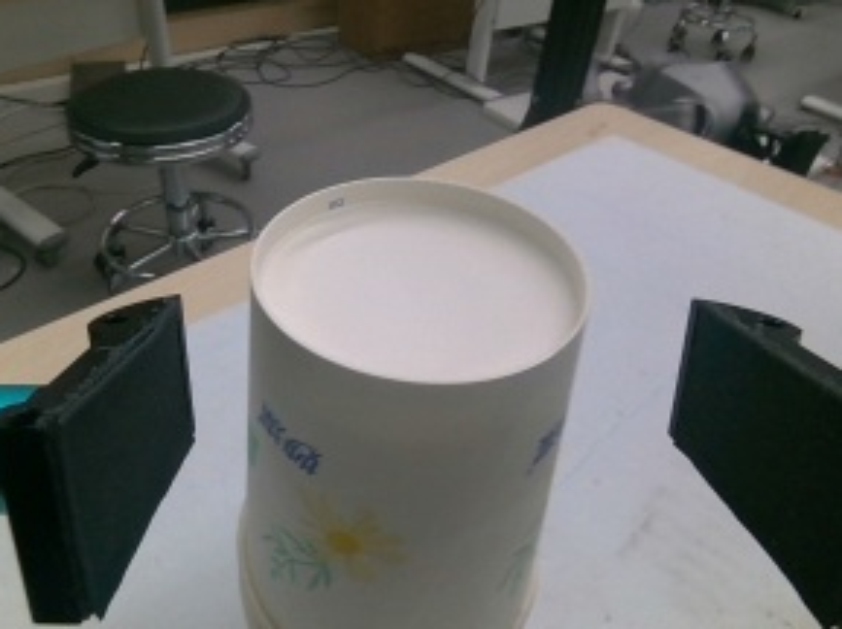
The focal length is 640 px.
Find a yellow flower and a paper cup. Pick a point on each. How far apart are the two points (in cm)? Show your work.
Yellow flower: at (356, 546), depth ≈ 10.2 cm
Paper cup: at (421, 283), depth ≈ 10.5 cm
Difference in the image plane ≈ 4.4 cm
Depth difference = 10.5 - 10.2 = 0.3 cm
Distance = sqrt(difference in the image plane^2 + depth difference^2) = sqrt(4.4^2 + 0.3^2) = 4.4 cm
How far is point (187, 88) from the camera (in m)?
1.141
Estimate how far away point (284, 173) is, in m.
1.777
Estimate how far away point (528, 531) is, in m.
0.114
